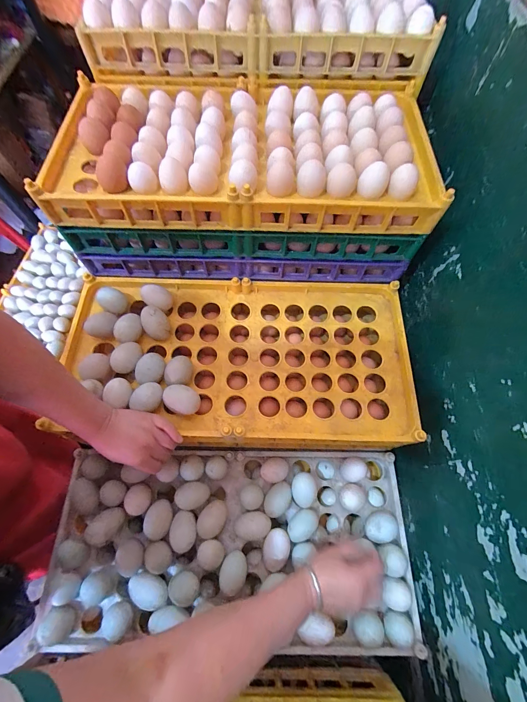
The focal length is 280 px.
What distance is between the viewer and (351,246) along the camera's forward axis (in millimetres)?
524

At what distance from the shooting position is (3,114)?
149.9 cm

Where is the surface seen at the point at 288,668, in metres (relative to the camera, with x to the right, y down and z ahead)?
(0.039, 0.506, 0.411)

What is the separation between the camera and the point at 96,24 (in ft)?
1.545

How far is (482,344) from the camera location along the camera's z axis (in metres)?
0.398

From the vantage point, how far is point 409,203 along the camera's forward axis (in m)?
0.412

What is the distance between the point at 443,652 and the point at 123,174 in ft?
2.740

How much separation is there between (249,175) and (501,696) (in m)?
0.715

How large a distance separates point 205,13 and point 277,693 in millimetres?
1023

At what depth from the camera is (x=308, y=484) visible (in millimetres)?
487

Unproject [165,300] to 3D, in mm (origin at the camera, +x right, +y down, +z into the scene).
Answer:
(-181, -89, 518)

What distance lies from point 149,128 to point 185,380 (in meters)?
0.397

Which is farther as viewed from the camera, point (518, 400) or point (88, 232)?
point (88, 232)

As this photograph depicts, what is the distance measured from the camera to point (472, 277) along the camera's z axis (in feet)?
1.367

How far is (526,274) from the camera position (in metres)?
0.330

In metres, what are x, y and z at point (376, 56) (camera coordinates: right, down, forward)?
(0.183, -0.476, 0.496)

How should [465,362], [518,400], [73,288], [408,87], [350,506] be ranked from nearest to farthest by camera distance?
1. [518,400]
2. [465,362]
3. [350,506]
4. [408,87]
5. [73,288]

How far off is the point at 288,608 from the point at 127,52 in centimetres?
85.1

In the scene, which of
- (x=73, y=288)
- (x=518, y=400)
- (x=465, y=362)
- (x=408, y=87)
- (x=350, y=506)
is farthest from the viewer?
(x=73, y=288)

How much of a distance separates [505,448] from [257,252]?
1.467 ft

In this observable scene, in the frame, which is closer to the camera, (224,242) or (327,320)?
(224,242)

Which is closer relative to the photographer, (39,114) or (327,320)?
(327,320)

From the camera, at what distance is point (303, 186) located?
0.479m
